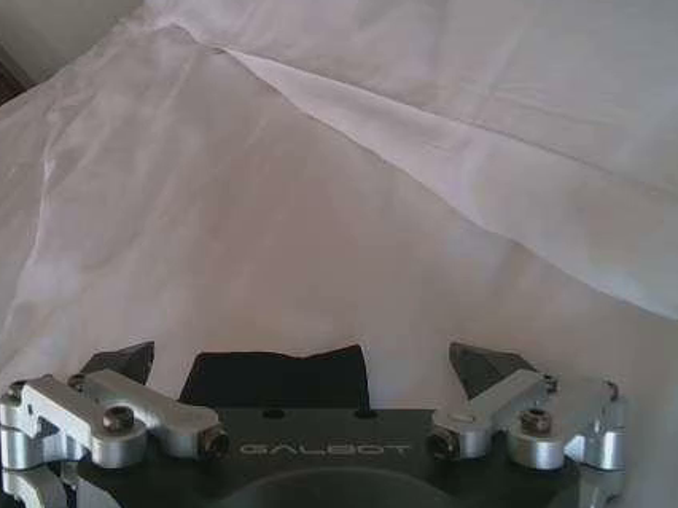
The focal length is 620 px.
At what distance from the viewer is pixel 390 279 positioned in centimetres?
23.5

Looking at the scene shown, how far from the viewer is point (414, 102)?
0.257 meters

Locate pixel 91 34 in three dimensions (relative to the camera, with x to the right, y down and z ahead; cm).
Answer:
(-126.6, -112.6, 301.2)

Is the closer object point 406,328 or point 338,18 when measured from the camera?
point 406,328

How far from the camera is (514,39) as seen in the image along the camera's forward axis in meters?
0.222

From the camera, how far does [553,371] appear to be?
0.175 meters

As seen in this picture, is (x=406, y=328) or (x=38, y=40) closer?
(x=406, y=328)

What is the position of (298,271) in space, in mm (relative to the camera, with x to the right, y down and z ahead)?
(-18, 7, 269)

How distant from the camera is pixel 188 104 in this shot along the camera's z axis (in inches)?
19.74

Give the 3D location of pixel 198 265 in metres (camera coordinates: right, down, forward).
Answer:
(-0.073, 0.006, 0.316)

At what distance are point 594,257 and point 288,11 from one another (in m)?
0.333

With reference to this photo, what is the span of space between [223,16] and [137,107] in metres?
0.120

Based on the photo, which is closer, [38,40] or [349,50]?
[349,50]

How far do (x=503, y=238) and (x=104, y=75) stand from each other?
0.862m

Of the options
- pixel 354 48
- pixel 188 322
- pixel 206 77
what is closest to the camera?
pixel 188 322

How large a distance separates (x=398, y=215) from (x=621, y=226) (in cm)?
10.4

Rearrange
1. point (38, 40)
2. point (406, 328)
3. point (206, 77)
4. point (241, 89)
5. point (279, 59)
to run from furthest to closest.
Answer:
point (38, 40) → point (206, 77) → point (241, 89) → point (279, 59) → point (406, 328)

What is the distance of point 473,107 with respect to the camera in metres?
0.222

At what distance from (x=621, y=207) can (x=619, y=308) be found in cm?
2.8

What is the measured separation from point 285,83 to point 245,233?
0.476 ft

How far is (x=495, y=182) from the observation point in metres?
0.210

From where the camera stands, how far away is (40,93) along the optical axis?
3.939ft

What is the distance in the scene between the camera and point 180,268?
0.325m
